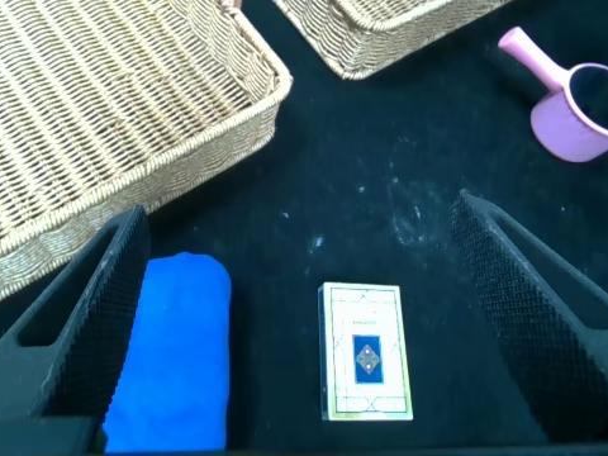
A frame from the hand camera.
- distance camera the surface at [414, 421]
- 304mm
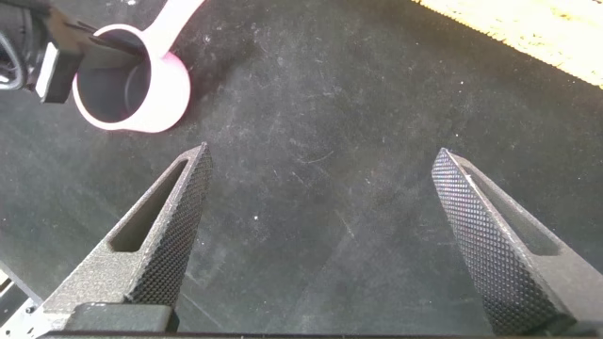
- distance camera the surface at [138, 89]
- 288mm
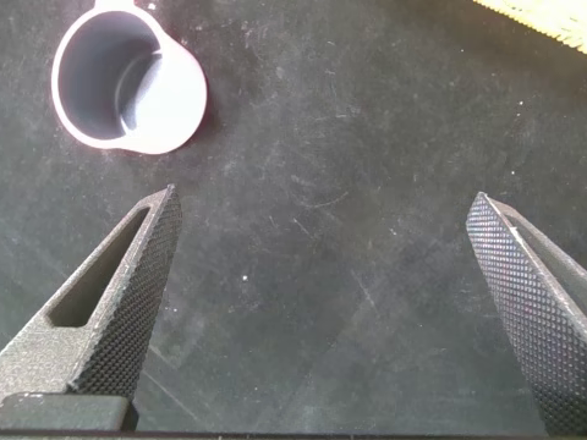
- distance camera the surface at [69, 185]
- 319mm
